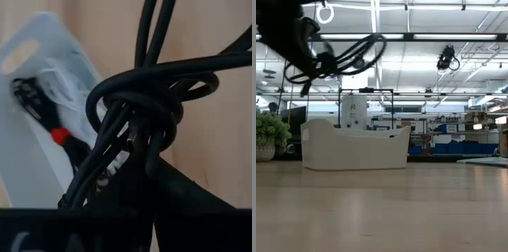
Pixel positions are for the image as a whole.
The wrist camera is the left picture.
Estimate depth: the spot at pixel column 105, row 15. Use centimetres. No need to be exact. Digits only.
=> 30
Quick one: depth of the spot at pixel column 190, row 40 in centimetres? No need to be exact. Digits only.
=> 26
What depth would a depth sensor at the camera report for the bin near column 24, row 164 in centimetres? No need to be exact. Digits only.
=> 27
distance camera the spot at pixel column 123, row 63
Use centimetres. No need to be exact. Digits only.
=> 28
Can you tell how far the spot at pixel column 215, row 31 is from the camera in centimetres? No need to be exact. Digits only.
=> 25
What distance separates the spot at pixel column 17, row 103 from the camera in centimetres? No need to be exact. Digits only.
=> 28
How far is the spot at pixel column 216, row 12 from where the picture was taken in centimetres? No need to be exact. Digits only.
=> 25
